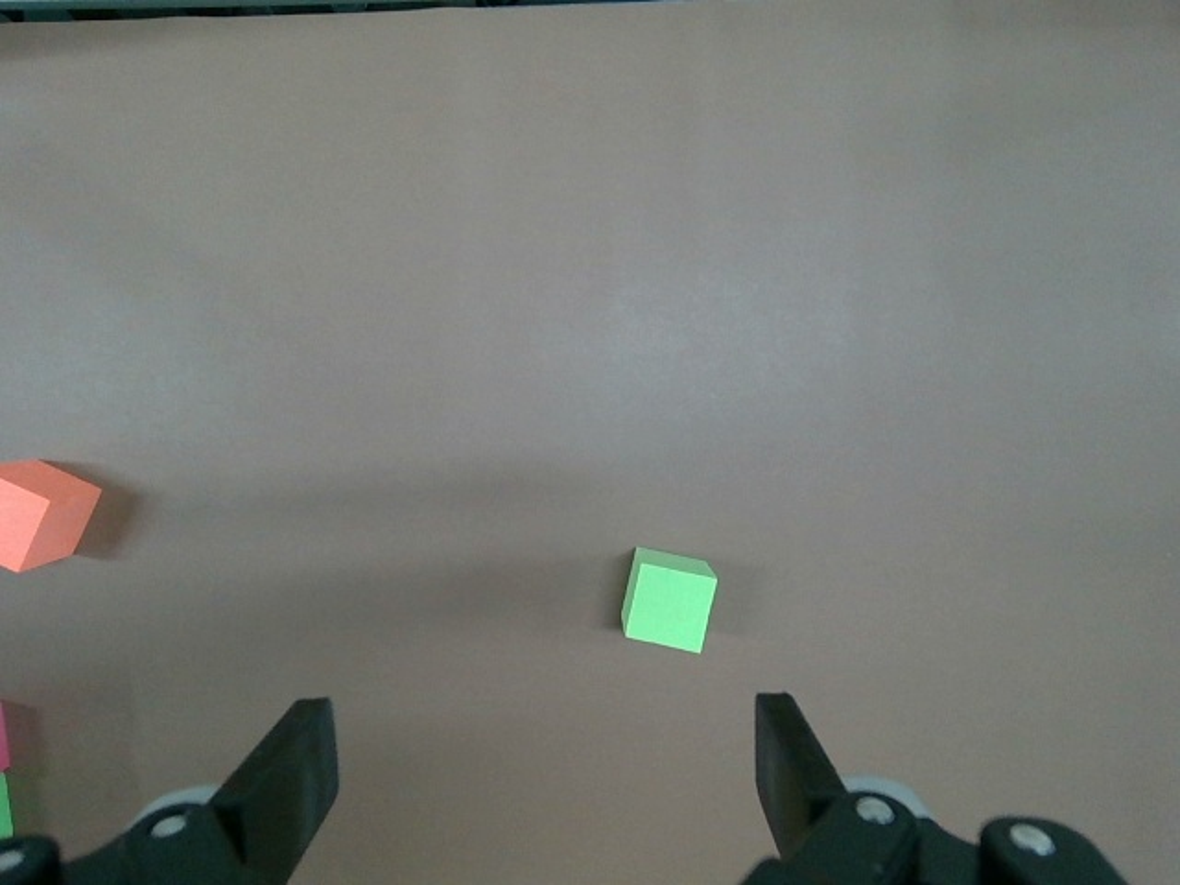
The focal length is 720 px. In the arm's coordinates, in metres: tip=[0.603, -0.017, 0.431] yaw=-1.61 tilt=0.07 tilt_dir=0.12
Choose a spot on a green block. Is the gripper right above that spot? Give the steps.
Green block: pixel (670, 589)
Where the gripper would land: (582, 491)
Gap right in the picture: about 0.067 m
Gap up in the picture: about -0.068 m
Picture right, in the arm's axes = (cos(yaw), sin(yaw)) = (cos(-1.61), sin(-1.61)) = (-0.039, -0.999)
Picture up, in the arm's axes = (-sin(yaw), cos(yaw)) = (0.999, -0.039)
Move = gap right * picture right + gap up * picture up = 0.067 * (-0.039, -0.999) + (-0.068) * (0.999, -0.039) = (-0.071, -0.064) m
Target = tip + move = (0.603, -0.017) + (-0.071, -0.064) = (0.532, -0.081) m
Length of the move = sqrt((-0.071)^2 + (-0.064)^2) = 0.096 m
Lined up (within 0.02 m)? 0.096 >= 0.02, so no
